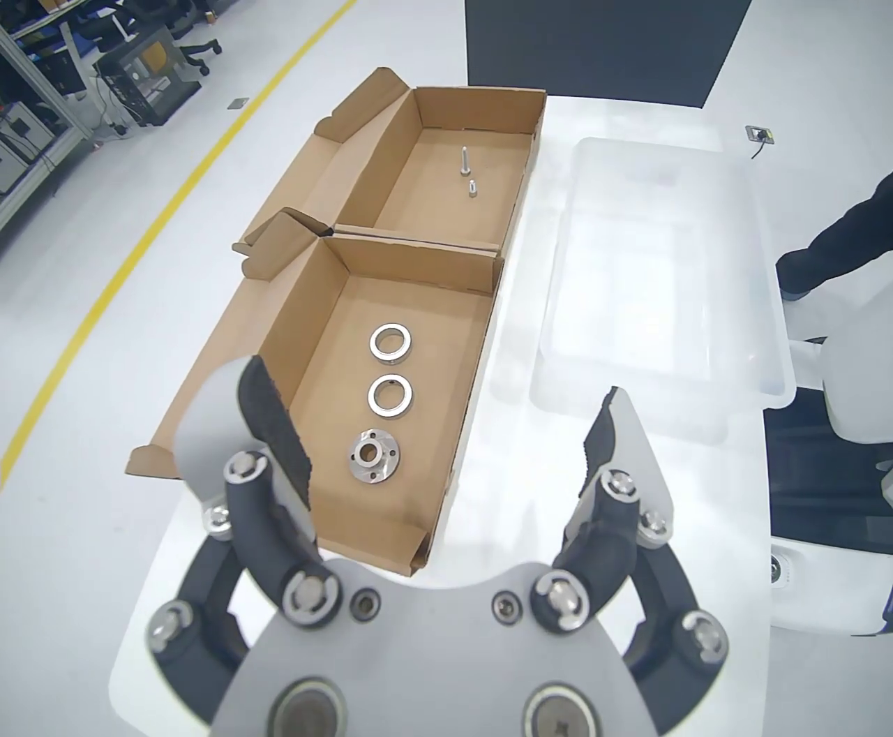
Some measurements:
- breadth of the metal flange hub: 5.2 centimeters
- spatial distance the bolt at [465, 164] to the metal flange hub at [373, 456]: 44.9 centimeters
